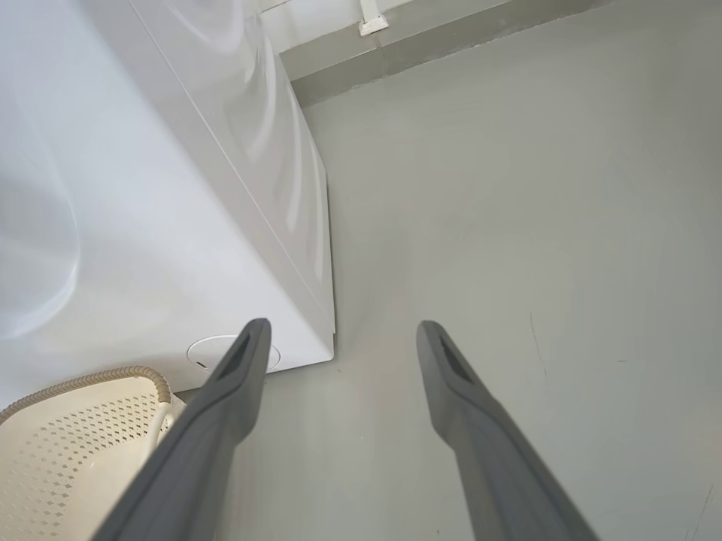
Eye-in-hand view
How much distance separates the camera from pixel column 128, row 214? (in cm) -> 22.9
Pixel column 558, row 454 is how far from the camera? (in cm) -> 32.0
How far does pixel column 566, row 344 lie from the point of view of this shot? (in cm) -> 36.7
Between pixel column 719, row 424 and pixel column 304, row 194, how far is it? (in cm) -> 43.3
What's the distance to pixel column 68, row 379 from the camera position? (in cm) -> 40.3
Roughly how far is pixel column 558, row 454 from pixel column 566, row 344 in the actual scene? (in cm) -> 10.0
